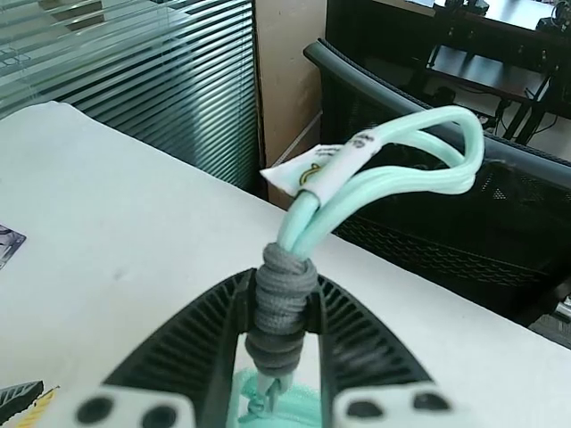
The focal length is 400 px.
From where the picture was taken, the dark chair located at (427, 224) is about 645 millimetres away.
The point at (188, 12) lies at roughly 896 millimetres from the camera.
The point at (376, 227) lies at a distance from the dark chair located at (427, 224) of about 92 millimetres.
The z-distance from the camera to the point at (488, 107) is 1323 millimetres.
